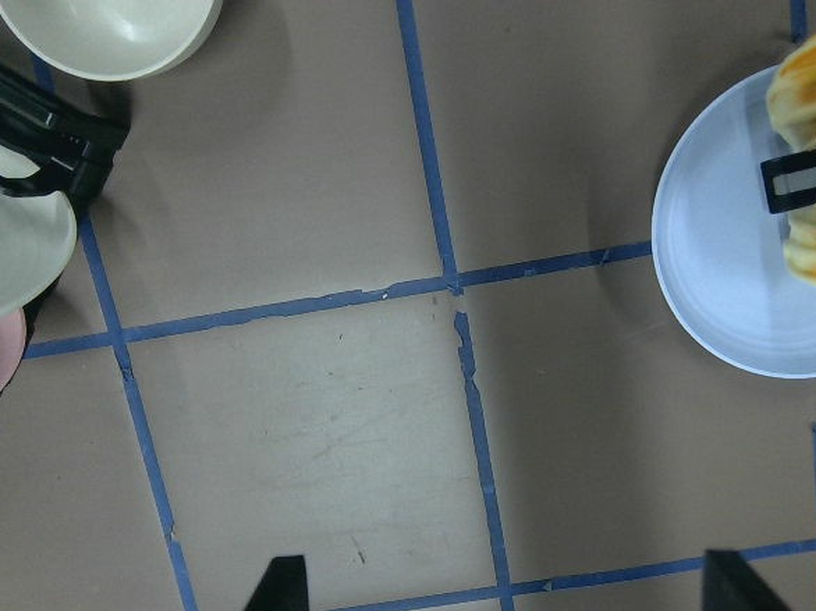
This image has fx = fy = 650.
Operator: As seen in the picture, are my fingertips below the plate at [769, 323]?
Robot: yes
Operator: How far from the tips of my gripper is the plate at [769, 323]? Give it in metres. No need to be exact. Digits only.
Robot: 0.35
